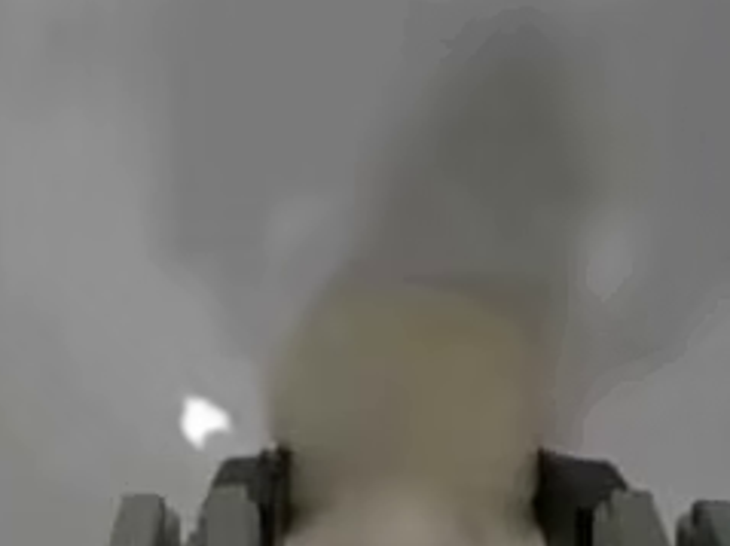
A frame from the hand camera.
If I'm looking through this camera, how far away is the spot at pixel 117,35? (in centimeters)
24.2
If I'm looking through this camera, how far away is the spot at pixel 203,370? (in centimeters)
25.1
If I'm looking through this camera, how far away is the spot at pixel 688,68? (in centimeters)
24.6
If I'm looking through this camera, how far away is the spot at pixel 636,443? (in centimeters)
25.4
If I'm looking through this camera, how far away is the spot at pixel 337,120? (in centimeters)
24.8
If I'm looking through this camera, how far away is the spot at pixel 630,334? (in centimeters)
25.1
